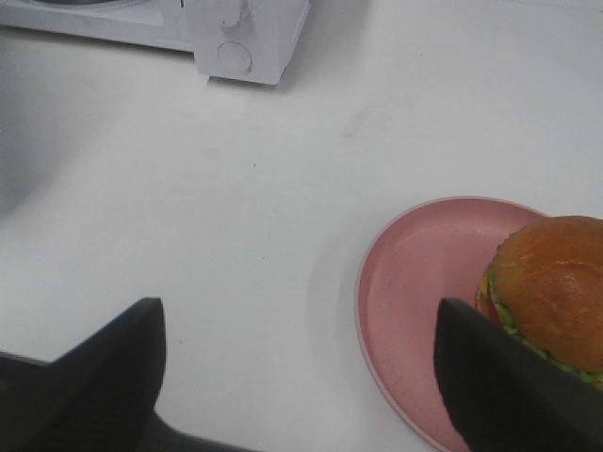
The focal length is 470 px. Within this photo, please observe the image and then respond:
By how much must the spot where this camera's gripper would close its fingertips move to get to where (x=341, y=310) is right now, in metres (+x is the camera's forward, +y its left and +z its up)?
(0.235, -0.030, -0.047)

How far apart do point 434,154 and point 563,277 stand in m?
0.229

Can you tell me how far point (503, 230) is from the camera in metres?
0.381

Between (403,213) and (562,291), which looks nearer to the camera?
(562,291)

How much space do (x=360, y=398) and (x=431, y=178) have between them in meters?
0.214

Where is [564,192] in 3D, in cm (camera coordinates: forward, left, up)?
(42.7, -23.6, 1.3)

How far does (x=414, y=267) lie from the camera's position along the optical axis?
36.5cm

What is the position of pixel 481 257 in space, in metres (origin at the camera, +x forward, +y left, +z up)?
(0.370, -0.141, -0.039)

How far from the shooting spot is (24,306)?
0.363 m

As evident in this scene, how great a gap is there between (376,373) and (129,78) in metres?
0.416

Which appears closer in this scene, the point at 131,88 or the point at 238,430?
the point at 238,430

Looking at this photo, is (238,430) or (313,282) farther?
(313,282)

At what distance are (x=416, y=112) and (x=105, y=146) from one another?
12.53 inches

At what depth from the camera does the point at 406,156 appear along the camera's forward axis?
0.456 m

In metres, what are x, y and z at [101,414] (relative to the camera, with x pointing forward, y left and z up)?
(0.083, 0.035, -0.036)

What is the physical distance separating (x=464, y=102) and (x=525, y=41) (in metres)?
0.142

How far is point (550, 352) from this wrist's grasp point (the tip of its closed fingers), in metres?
0.186

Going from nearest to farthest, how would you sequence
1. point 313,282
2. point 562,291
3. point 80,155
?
1. point 562,291
2. point 313,282
3. point 80,155

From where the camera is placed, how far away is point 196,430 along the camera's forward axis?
0.306 metres

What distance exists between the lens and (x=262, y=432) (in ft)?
0.996

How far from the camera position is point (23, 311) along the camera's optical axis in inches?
14.22

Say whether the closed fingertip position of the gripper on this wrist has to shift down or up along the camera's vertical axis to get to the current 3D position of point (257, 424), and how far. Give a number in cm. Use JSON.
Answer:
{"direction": "down", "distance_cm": 10.9}

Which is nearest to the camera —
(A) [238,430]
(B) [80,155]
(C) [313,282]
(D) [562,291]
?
(D) [562,291]

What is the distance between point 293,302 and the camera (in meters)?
0.360

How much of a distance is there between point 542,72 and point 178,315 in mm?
466

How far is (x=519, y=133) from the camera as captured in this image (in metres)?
0.476

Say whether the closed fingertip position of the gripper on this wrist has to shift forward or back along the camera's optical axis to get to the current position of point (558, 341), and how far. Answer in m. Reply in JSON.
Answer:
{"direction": "forward", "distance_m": 0.122}
